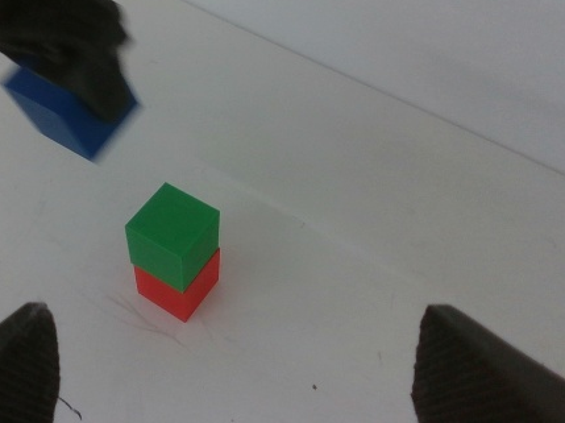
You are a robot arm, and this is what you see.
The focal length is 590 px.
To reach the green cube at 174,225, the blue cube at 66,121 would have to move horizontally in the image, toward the right.
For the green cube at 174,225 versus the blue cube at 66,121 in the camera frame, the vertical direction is down.
